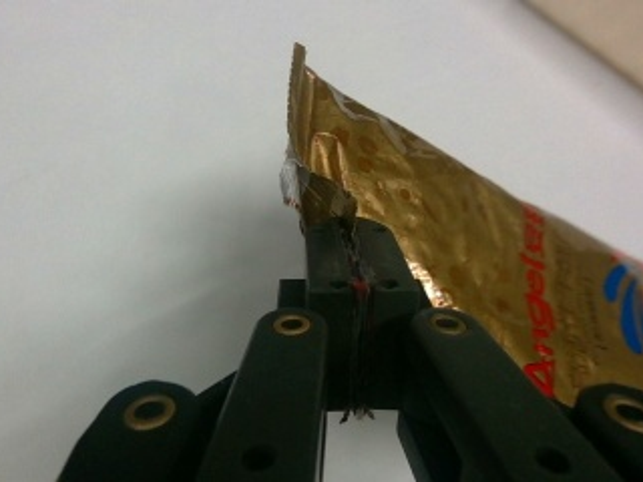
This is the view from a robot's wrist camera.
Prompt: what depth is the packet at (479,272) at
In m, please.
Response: 0.11 m

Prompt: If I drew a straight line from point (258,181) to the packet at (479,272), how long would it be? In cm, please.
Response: 11 cm

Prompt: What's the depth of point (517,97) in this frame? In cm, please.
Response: 26 cm

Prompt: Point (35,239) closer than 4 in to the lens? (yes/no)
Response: no

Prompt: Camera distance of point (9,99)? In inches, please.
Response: 8 in

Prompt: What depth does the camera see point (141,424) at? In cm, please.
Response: 5 cm

